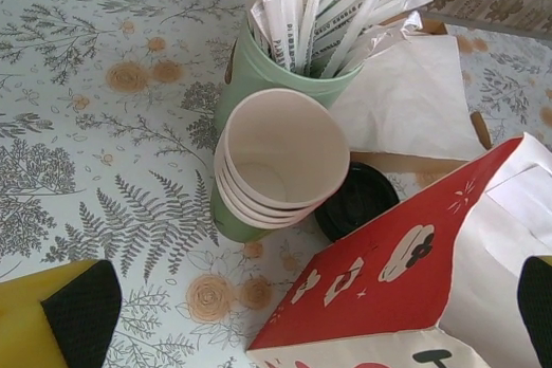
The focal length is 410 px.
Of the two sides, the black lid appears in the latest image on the right.
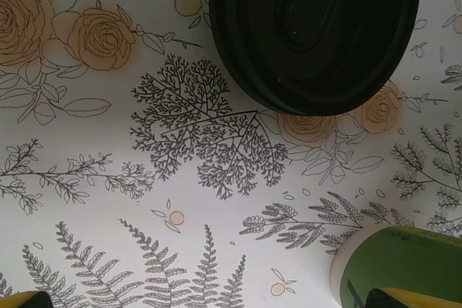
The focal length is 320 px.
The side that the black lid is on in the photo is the right.
